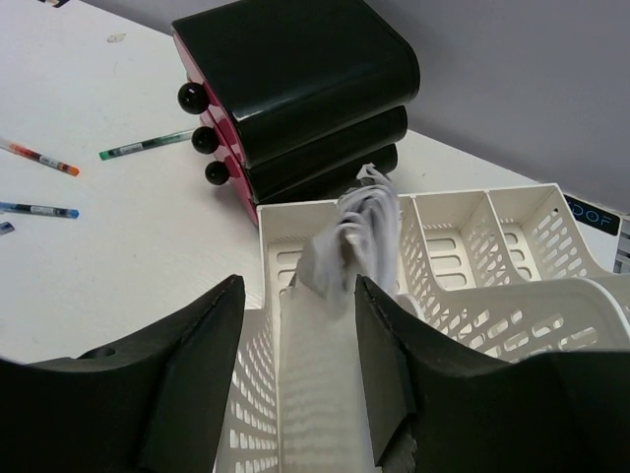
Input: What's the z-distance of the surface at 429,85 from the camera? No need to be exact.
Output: Depth: 0.51 metres.
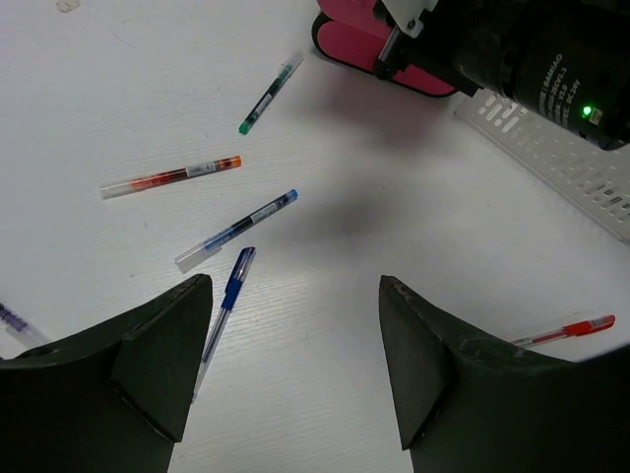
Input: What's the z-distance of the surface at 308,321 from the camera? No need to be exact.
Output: Depth: 0.37 metres.
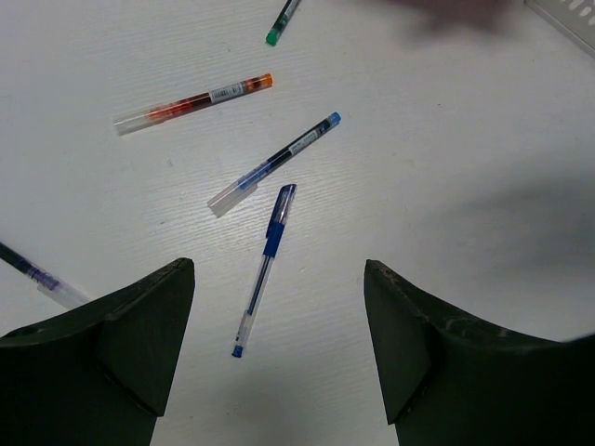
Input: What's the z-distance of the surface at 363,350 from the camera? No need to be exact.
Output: Depth: 0.31 metres.
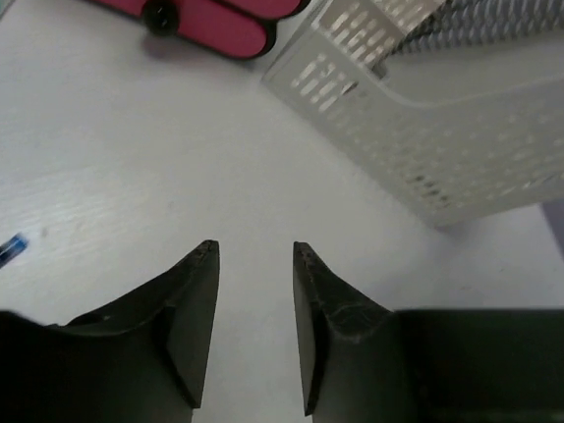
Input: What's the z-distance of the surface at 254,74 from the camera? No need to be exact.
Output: Depth: 0.38 metres.
